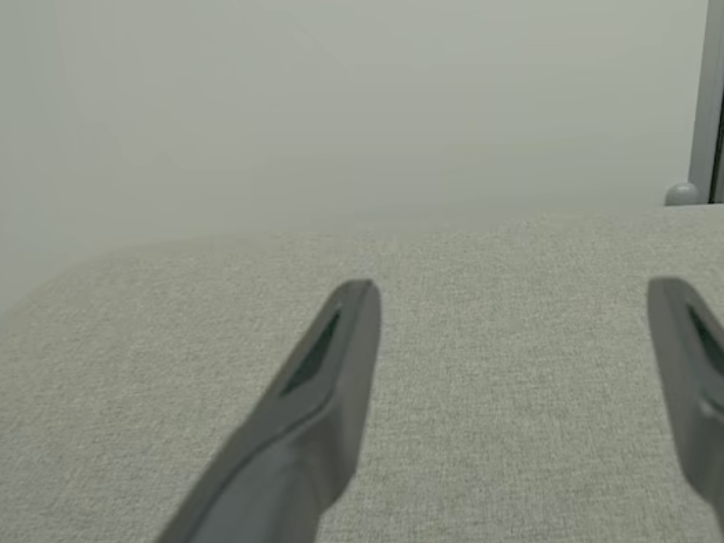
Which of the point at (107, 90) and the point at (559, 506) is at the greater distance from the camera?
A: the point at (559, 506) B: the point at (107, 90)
B: the point at (107, 90)
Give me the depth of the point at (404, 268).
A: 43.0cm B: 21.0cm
A: 43.0cm
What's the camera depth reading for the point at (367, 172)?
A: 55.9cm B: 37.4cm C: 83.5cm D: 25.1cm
C: 83.5cm
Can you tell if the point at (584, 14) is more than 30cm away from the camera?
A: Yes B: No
A: Yes
